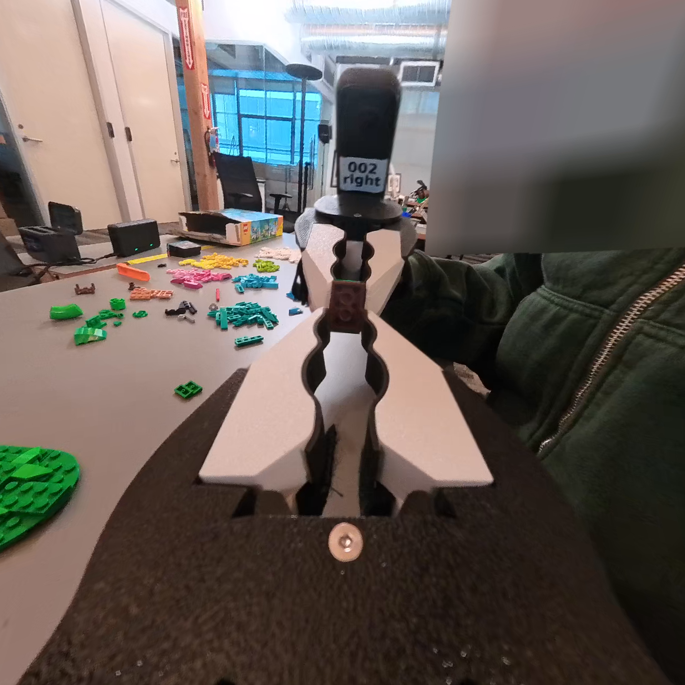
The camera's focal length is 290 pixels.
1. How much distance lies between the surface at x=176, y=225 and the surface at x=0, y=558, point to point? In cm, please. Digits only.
515.8
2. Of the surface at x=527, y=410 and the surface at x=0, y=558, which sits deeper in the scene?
surface at x=527, y=410
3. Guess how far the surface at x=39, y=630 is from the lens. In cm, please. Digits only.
11.6
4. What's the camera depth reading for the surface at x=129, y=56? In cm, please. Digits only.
355.6
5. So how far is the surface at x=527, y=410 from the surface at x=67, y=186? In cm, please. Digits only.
484.8
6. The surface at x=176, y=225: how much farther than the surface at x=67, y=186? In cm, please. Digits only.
105.4
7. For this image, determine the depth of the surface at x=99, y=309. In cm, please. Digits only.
36.3
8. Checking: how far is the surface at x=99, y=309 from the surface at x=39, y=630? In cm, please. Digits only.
34.7
